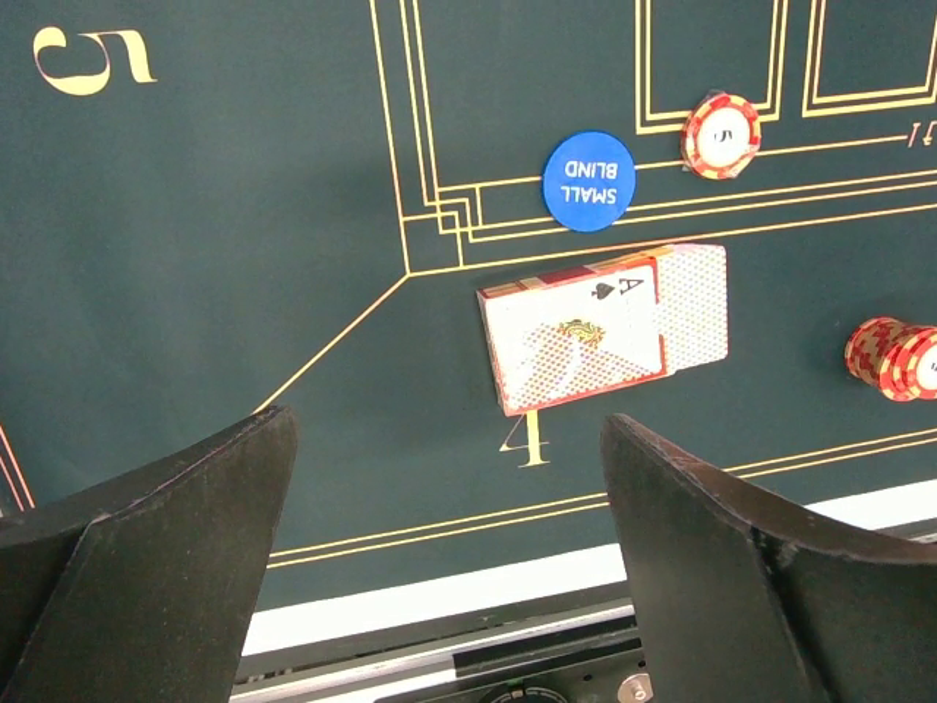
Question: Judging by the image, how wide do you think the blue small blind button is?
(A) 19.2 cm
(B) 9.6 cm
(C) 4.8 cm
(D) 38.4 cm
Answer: (C) 4.8 cm

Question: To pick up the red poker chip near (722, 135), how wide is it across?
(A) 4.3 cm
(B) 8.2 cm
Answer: (A) 4.3 cm

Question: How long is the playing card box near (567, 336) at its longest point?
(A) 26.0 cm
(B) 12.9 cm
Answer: (B) 12.9 cm

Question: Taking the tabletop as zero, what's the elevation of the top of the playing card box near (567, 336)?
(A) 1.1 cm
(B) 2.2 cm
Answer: (B) 2.2 cm

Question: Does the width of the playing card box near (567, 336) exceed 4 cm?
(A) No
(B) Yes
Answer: (B) Yes

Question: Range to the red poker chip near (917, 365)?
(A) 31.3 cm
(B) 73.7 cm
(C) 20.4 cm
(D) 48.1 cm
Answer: (A) 31.3 cm

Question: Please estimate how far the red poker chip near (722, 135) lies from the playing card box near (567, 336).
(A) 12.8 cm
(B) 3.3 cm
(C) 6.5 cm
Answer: (A) 12.8 cm

